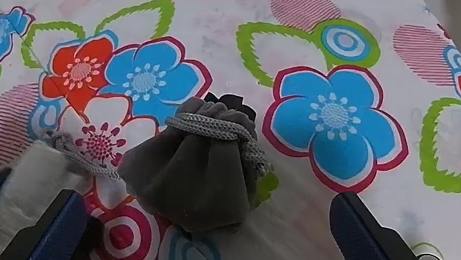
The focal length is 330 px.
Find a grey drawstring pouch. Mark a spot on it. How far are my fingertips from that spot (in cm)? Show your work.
Where the fingertips would meet: at (209, 194), depth ≈ 12.9 cm
Grey drawstring pouch: at (196, 175), depth ≈ 12.4 cm
Forward = object depth - fingertip depth = 12.4 - 12.9 = -0.5 cm
Right of the fingertips ≈ -0.5 cm
Down from the fingertips ≈ -0.9 cm
Total distance = √(forward² + right² + down²) = √((-0.5)² + (-0.5)² + (-0.9)²) = 1.1 cm
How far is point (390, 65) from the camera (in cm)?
19.2
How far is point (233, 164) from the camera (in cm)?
12.4
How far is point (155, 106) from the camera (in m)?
0.187
